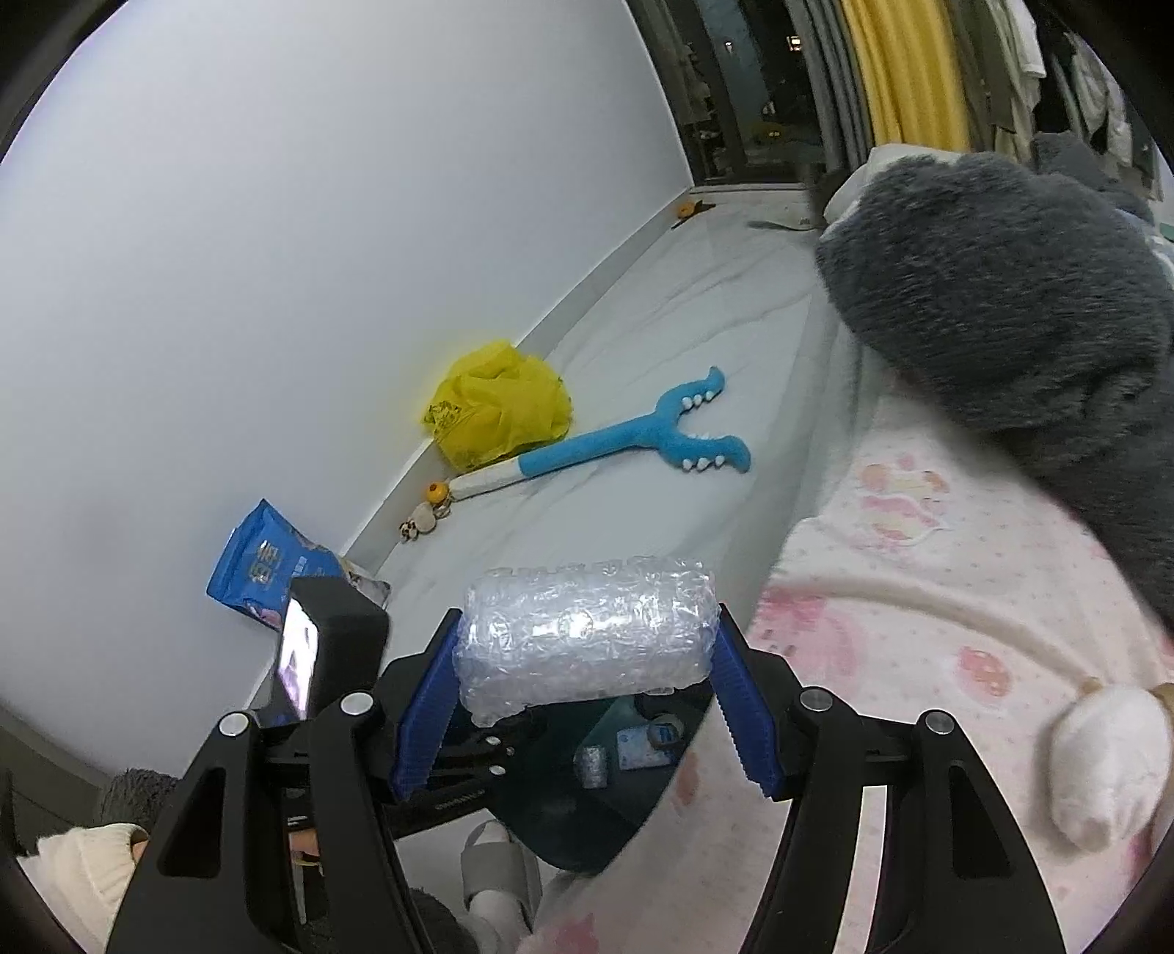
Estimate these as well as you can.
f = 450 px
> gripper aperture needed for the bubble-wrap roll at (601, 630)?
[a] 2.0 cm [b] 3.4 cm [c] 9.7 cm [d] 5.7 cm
[b] 3.4 cm
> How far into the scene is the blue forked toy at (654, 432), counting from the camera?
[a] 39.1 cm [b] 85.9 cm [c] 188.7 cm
[b] 85.9 cm
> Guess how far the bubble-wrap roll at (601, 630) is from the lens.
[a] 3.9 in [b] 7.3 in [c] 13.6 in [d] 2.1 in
[a] 3.9 in
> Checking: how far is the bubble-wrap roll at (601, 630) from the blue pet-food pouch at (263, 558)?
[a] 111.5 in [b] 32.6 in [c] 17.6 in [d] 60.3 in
[b] 32.6 in
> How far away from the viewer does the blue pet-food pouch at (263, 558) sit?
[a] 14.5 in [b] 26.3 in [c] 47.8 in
[b] 26.3 in
